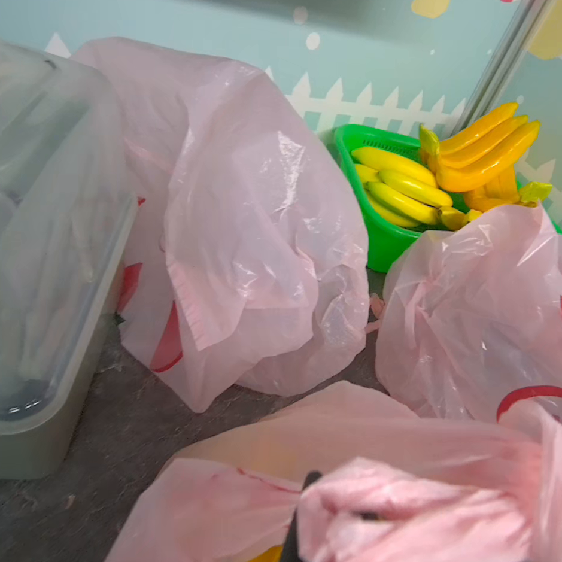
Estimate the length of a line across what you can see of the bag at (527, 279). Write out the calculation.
Physical span ≈ 15.8 cm
Edges: (518, 399), (533, 208)
Apparent span = √((533 - 518)² + (399 - 208)²) = 192 px
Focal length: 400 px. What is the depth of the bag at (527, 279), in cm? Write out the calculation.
Distance from the camera = focal length × physical span / apparent span = 400 × 15.8 / 192 = 32.9 cm
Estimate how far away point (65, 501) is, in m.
0.293
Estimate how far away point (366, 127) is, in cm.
68.7
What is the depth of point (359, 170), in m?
0.664
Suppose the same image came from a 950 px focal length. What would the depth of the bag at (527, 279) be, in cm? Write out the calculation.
Distance from the camera = focal length × physical span / apparent span = 950 × 15.8 / 192 = 78.2 cm
